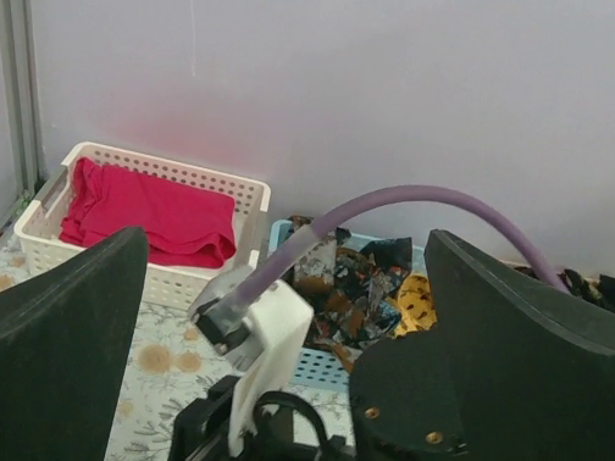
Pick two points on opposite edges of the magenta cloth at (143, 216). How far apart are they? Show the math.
Physical size ≈ 23.0 cm
Opposite edges: (74, 200), (233, 237)
Apparent size = √((233 − 74)² + (237 − 200)²) = 163 px
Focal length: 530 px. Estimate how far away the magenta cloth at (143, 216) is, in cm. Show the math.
Distance from the camera = focal length × physical size ÷ apparent size = 530 × 23.0 ÷ 163 = 74.8 cm
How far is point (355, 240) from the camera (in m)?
0.757
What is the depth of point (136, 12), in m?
0.659
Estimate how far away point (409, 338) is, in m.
0.204
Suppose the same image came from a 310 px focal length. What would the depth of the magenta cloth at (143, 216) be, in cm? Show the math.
Distance from the camera = focal length × physical size ÷ apparent size = 310 × 23.0 ÷ 163 = 43.7 cm
